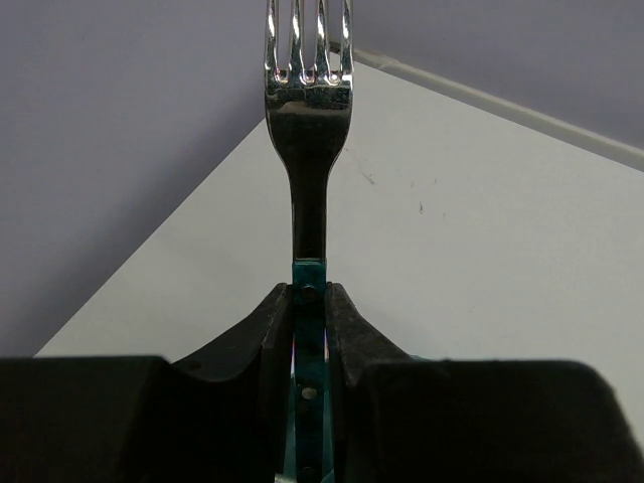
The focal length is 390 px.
The distance between the lens and pixel x=445, y=337 is 27.5 centimetres.
The distance of pixel x=282, y=433 from pixel x=445, y=337 is about 19.5 centimetres.
Between pixel x=378, y=354 and pixel x=355, y=29, the one that comes first in depth is pixel x=378, y=354.
Of pixel x=282, y=433 and pixel x=614, y=369, the one in front from the camera's view is pixel x=282, y=433.
Relative to the camera, pixel x=82, y=284 sits at a depth of 31.5 centimetres.
The distance between the lens and pixel x=391, y=282 is 29.8 centimetres.
